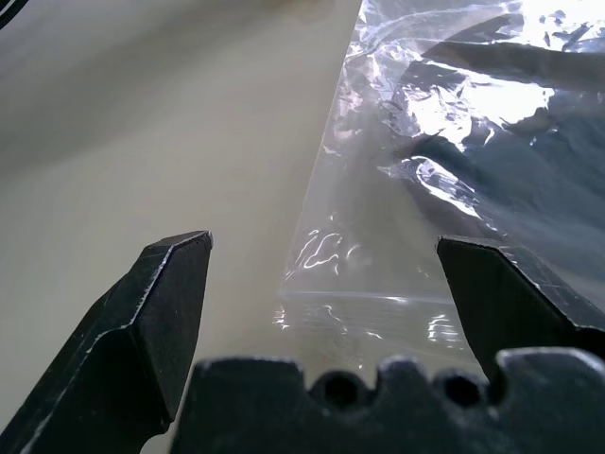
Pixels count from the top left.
Input: Hey, which is nearer the camera, pixel (314, 21) or pixel (548, 302)? Tell me briefly.
Output: The nearer one is pixel (548, 302).
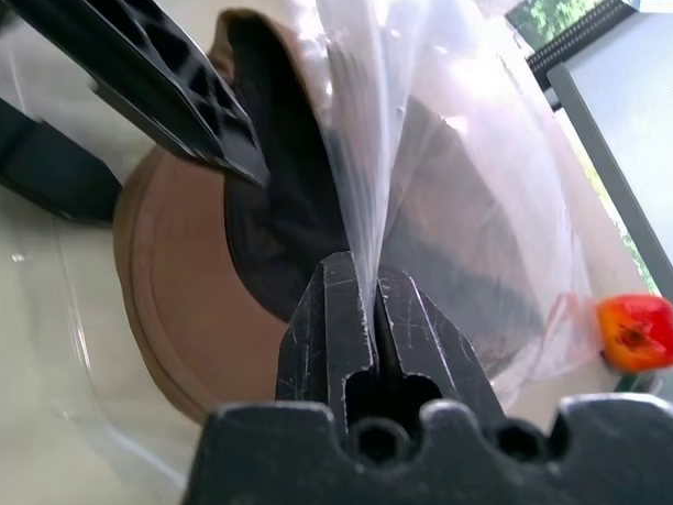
Input: Hey, which is nearer the camera, pixel (225, 287) or pixel (84, 476)? Tell me briefly.
Output: The nearer one is pixel (84, 476).
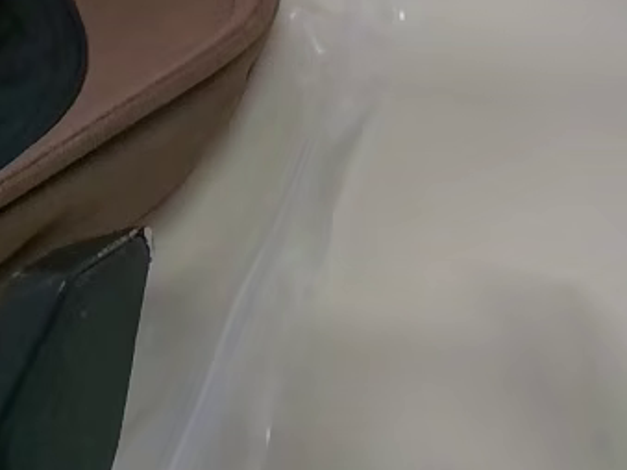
Input: Hey, which is nearer the camera, pixel (106, 435) or the cap at (21, 47)? Tell me briefly.
Output: The nearer one is pixel (106, 435).
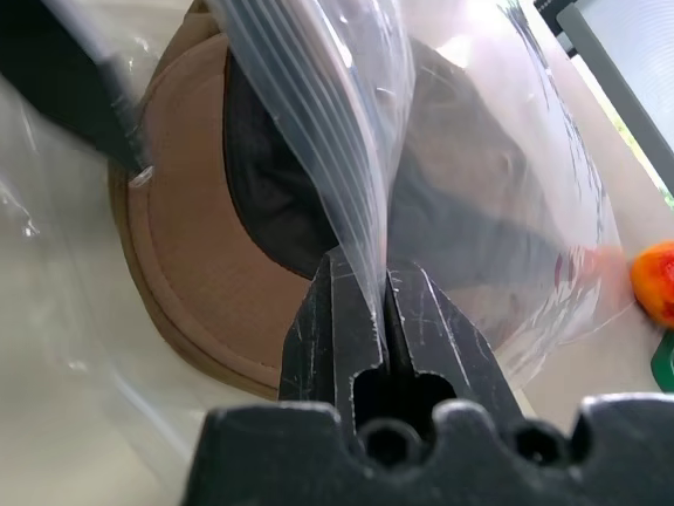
Input: Hey, which is nearer the camera, pixel (83, 450) or the brown cap at (187, 279)? Tell me briefly.
Output: The nearer one is pixel (83, 450).
